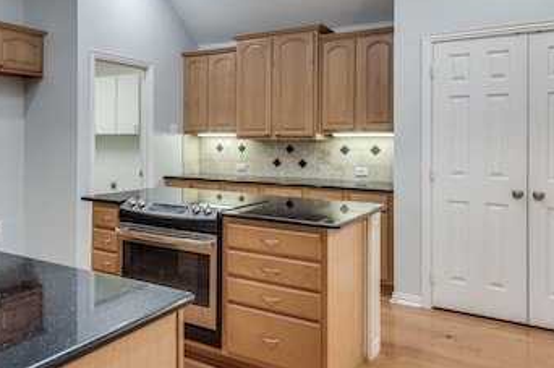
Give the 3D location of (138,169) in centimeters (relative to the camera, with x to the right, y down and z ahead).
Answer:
(-152, -17, 498)

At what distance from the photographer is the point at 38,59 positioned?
396 cm

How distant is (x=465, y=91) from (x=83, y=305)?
10.8ft

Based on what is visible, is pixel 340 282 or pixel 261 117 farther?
pixel 261 117

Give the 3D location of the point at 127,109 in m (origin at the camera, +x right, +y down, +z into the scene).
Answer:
(-1.72, -0.86, 5.16)

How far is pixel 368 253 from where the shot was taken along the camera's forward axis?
9.27 feet

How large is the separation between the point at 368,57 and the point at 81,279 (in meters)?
3.74

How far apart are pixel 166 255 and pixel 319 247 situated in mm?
972

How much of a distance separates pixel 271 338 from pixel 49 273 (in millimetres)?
1454

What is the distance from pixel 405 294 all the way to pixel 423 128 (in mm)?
1307

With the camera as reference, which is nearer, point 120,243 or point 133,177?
point 120,243

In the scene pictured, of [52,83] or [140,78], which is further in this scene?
[140,78]

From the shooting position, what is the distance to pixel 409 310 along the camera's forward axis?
382 centimetres

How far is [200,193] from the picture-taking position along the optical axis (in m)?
3.31

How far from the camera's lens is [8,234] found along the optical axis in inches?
163

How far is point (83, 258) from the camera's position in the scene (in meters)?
3.97

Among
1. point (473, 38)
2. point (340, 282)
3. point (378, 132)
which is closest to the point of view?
point (340, 282)

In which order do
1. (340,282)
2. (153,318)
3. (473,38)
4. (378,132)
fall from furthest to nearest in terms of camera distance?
1. (378,132)
2. (473,38)
3. (340,282)
4. (153,318)

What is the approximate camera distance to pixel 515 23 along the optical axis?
3455mm

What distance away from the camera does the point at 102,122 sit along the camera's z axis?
5.26m

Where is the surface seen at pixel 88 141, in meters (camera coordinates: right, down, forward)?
(-1.67, -0.37, 3.96)

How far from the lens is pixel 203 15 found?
5167 millimetres

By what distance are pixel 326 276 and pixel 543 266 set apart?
199 centimetres
